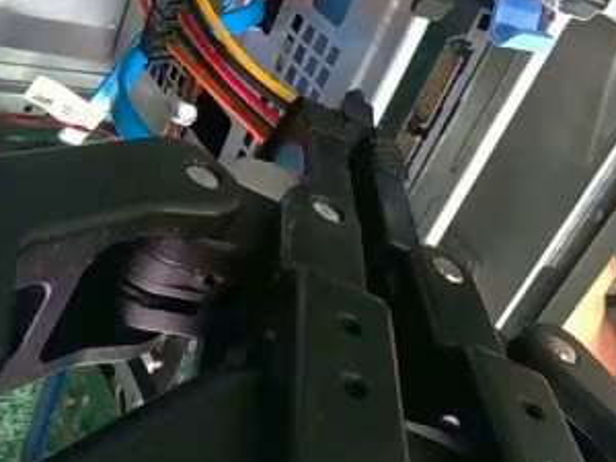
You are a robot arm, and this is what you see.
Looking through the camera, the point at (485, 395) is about ninety-five millimetres away.
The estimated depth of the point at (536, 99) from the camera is two hundred seventy-six millimetres.
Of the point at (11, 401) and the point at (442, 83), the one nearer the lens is the point at (442, 83).
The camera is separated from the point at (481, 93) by two hundred eleven millimetres.
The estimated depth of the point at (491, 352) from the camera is one hundred thirteen millimetres.
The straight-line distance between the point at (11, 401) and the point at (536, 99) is two hundred eighty-seven millimetres.
